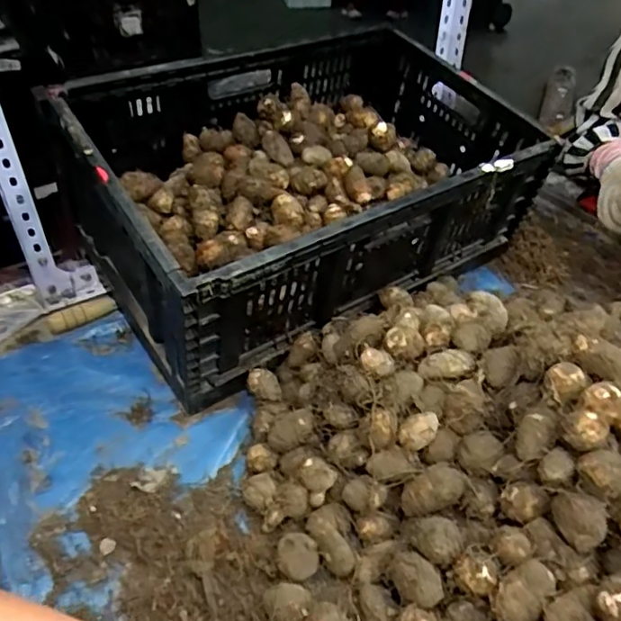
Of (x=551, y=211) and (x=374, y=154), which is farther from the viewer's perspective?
(x=551, y=211)

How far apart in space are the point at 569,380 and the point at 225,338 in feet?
1.17

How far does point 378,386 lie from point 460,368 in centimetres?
8.8

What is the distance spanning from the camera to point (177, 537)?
561 mm

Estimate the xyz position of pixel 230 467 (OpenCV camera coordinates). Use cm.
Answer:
(-9.0, 17.8, 62.9)

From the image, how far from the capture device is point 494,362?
571mm

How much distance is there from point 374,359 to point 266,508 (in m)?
0.19

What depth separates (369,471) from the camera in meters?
0.56

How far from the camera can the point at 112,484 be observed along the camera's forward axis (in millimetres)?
602

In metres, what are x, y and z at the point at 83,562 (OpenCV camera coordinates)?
(-0.222, 0.245, 0.541)

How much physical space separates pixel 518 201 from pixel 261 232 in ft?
1.28

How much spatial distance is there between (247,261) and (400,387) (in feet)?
0.66

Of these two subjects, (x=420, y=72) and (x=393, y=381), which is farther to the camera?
(x=420, y=72)

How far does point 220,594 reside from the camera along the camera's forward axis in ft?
1.71

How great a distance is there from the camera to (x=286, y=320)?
69.1 centimetres

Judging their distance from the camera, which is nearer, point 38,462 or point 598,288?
point 38,462

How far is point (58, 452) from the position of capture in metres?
0.64

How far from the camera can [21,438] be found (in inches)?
25.17

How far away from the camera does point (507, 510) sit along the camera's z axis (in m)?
0.50

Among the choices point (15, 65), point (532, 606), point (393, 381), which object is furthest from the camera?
point (15, 65)

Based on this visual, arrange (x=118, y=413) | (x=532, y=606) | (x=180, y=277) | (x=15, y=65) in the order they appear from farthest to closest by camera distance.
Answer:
(x=15, y=65) > (x=118, y=413) > (x=180, y=277) > (x=532, y=606)

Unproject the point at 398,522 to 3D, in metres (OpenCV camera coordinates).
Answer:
(0.089, 0.215, 0.562)

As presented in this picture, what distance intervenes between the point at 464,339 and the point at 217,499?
316 millimetres
